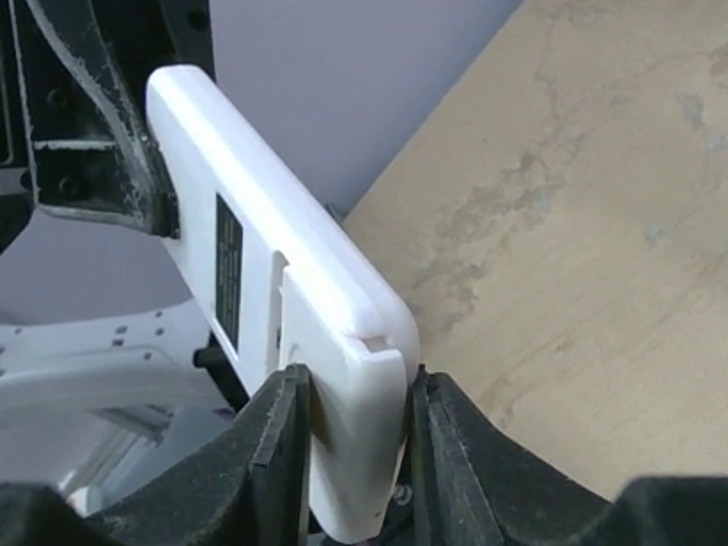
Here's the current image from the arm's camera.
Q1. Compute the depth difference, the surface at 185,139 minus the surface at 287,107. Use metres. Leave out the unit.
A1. -0.555

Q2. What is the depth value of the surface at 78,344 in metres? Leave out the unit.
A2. 0.514

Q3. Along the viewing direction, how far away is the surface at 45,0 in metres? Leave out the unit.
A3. 0.235

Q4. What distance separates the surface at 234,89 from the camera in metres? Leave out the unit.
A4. 0.728

